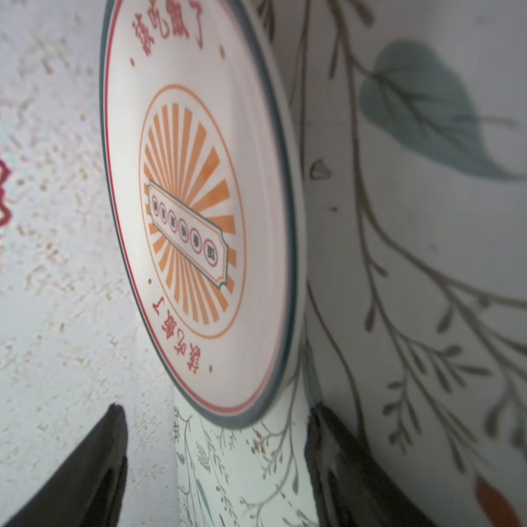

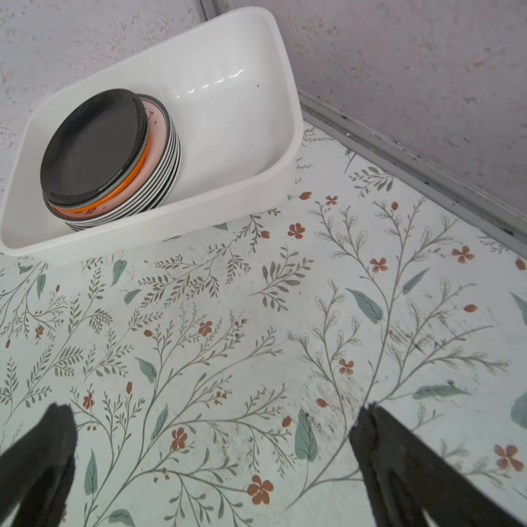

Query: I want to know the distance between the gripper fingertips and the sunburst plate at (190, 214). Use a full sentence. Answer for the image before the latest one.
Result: The separation between the fingertips and the sunburst plate at (190, 214) measures 8.1 centimetres.
